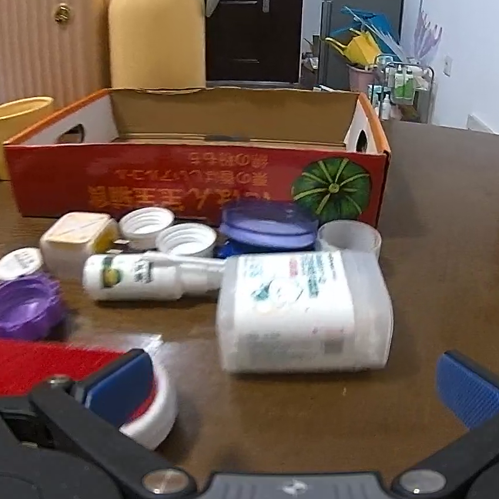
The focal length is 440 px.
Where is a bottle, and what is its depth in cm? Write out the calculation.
Location: (117, 275)
Endpoints: (153, 253), (153, 300)
Apparent size = 300 − 253 = 47 px
Real size ≈ 2.8 cm
Distance from the camera = focal length × real size / apparent size = 440 × 2.8 / 47 = 26.2 cm
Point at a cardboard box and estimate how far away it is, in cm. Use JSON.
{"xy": [120, 150], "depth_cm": 31.2}
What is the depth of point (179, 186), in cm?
32.8
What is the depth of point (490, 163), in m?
0.540
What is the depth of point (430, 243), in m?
0.348
